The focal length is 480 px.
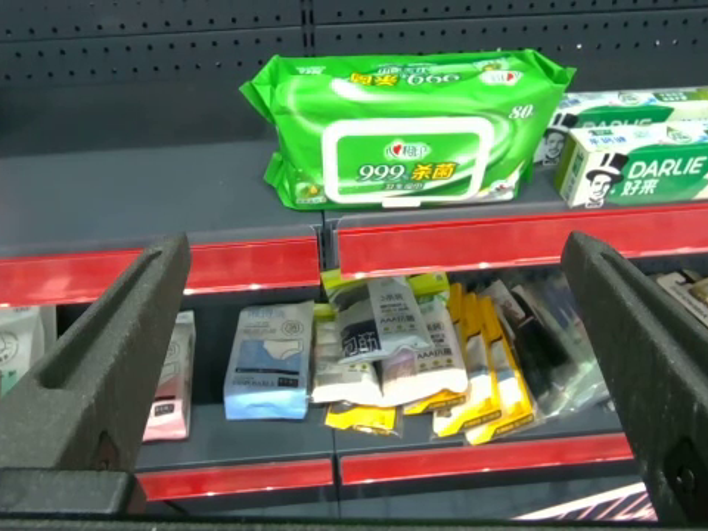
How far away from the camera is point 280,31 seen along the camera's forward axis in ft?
1.66

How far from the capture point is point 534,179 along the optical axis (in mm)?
338

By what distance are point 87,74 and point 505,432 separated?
2.161 ft

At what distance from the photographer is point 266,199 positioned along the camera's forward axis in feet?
1.19

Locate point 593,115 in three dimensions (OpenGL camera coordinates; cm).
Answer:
(16.3, 10.2, -33.3)

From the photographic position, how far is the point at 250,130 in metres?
0.45

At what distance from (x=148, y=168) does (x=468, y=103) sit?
0.898 ft

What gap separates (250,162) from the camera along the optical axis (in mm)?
405

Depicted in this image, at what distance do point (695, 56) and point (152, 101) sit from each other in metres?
0.58

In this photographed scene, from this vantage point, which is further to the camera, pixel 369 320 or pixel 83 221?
pixel 369 320

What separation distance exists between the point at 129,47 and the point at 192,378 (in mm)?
452

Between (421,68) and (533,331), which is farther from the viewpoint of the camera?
(533,331)

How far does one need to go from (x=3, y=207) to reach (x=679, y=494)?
1.448 feet

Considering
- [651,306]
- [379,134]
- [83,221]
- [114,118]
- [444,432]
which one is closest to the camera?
[651,306]

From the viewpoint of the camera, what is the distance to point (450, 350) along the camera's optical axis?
67.5 centimetres

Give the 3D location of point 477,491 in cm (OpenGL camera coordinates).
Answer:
(17.4, -32.0, -69.0)

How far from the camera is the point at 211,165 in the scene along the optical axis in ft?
1.32

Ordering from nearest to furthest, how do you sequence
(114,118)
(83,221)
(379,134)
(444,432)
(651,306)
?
(651,306) < (379,134) < (83,221) < (114,118) < (444,432)

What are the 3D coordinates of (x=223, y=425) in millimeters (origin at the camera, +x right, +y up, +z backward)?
(-183, -225, -674)

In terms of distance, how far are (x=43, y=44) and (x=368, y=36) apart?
345 millimetres

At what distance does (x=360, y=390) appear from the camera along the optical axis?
666mm

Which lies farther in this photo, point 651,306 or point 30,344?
point 30,344

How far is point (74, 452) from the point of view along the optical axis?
0.232ft
